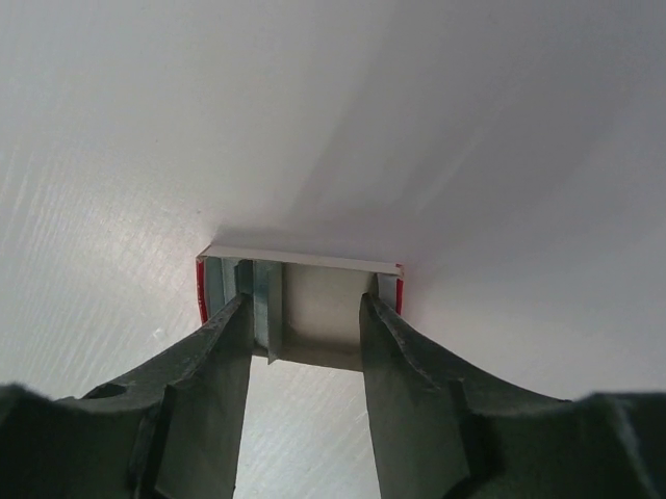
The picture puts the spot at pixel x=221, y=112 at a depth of 13.8 cm.
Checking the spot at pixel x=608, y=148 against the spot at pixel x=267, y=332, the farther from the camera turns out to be the spot at pixel x=267, y=332.
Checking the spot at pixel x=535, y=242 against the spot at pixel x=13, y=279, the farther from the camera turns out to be the spot at pixel x=13, y=279.
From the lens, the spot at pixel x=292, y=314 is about 16.0 cm away.
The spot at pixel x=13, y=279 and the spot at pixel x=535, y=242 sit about 19.5 cm from each other.
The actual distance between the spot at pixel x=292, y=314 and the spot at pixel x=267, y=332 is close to 1.1 cm.
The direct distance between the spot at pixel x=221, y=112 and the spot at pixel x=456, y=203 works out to 7.8 cm.
